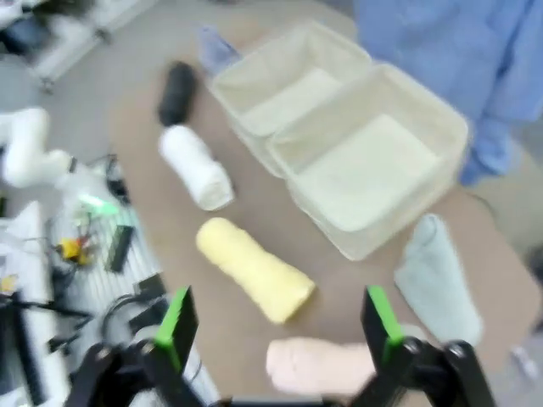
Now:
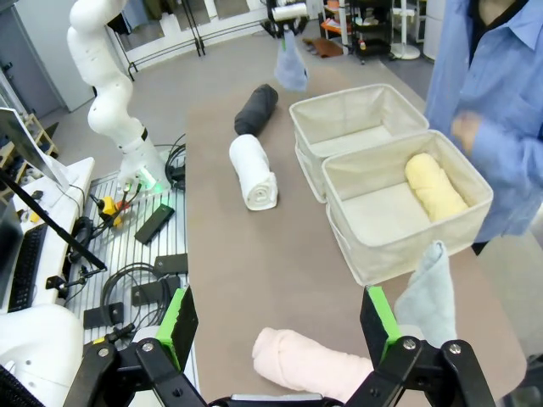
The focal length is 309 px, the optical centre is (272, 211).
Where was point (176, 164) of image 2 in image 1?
[117, 175]
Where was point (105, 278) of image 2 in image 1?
[97, 323]
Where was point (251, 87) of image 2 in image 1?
[162, 68]
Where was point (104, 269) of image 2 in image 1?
[92, 317]
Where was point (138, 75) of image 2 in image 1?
[54, 86]
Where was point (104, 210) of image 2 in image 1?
[66, 254]
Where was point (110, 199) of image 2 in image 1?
[67, 240]
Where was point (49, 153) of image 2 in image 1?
out of view
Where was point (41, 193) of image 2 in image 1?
[4, 259]
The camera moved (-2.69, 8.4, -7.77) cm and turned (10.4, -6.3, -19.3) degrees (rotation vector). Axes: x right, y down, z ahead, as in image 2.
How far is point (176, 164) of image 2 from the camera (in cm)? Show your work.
Match in image 1: (117, 175)
Lens distortion: too large to triangulate
Depth by eye ≈ 109.3 cm
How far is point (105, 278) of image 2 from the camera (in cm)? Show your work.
Match in image 1: (97, 323)
Lens distortion: too large to triangulate
Depth by eye ≈ 86.0 cm
